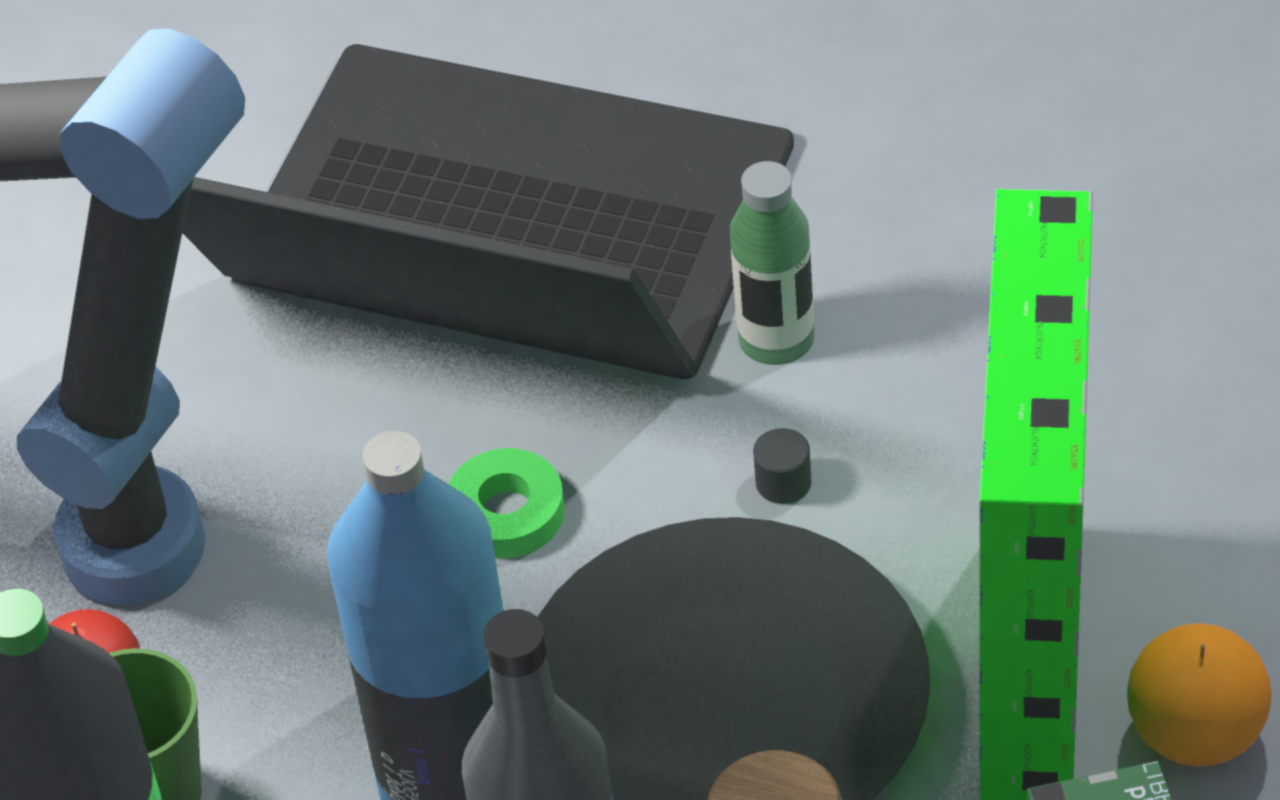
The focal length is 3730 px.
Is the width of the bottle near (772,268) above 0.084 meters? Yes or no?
no

